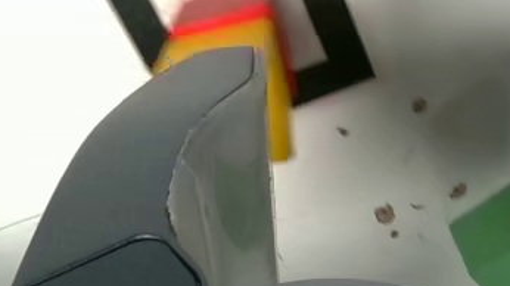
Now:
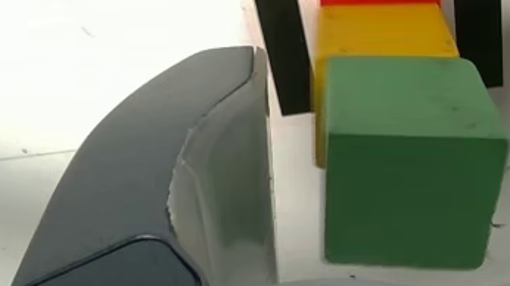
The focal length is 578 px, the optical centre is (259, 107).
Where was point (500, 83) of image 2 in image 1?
[371, 74]
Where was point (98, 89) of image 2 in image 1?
[26, 159]
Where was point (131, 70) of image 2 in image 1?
[51, 136]
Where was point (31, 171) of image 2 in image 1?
out of view
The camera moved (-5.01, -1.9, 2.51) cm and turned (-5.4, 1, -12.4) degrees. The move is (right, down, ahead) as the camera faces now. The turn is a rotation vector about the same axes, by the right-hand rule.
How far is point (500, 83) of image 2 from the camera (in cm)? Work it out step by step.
In image 1: (371, 74)
Lens distortion: small
Without the rotation = (371, 74) rotated by (5.4, -1, 12.4) degrees = (372, 43)
Parallax in x = 372 − 500 = -128 px
Pixels from centre = 372 − 259 = 113 px
Depth = (focal length × move right − pixels from centre × move ahead) ÷ parallax = (578 × (-5.01) − 113 × 2.51) ÷ (-128) = (-2895.78 − 283.63) ÷ (-128) = -3179.41 ÷ (-128) = 24.8 cm
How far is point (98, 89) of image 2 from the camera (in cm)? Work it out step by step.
In image 1: (26, 159)
Lens distortion: small
Without the rotation = (26, 159) rotated by (5.4, -1, 12.4) degrees = (14, 52)
Parallax in x = 14 − 98 = -84 px
Pixels from centre = 14 − 259 = -245 px
Depth = (focal length × move right − pixels from centre × move ahead) ÷ parallax = (578 × (-5.01) − (-245) × 2.51) ÷ (-84) = (-2895.78 − (-614.95)) ÷ (-84) = -2280.83 ÷ (-84) = 27.2 cm
